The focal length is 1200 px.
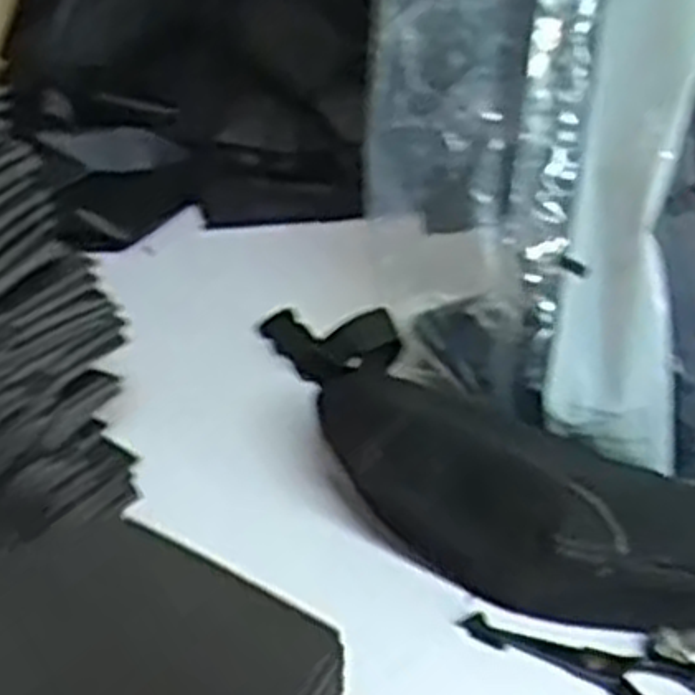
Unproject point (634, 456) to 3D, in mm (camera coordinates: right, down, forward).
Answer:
(165, 63, 698)

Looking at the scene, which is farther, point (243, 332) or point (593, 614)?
point (243, 332)

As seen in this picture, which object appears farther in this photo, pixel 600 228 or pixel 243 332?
pixel 243 332

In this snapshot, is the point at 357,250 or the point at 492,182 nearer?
the point at 492,182

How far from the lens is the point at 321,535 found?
718mm

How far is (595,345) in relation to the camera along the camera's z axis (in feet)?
2.260

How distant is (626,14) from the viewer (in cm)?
65.1

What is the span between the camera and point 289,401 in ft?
2.663

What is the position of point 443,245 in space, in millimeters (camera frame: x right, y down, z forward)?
(58, -62, 738)

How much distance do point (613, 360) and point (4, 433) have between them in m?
0.338

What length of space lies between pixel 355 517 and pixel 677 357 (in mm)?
206

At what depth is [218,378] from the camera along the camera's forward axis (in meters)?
0.867

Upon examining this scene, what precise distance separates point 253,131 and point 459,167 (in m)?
0.347

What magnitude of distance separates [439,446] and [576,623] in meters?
0.122

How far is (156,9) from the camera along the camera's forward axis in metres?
1.080

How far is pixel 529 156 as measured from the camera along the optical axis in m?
0.684

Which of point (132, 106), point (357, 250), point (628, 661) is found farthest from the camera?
point (132, 106)

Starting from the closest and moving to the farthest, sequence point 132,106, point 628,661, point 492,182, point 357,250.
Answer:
point 628,661 < point 492,182 < point 357,250 < point 132,106

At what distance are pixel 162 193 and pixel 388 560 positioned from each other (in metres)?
0.447

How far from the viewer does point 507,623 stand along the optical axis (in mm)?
655

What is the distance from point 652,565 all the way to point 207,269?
0.461 meters

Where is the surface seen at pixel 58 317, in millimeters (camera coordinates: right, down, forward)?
(-156, -16, 647)

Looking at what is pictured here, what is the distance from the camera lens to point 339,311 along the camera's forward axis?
830mm
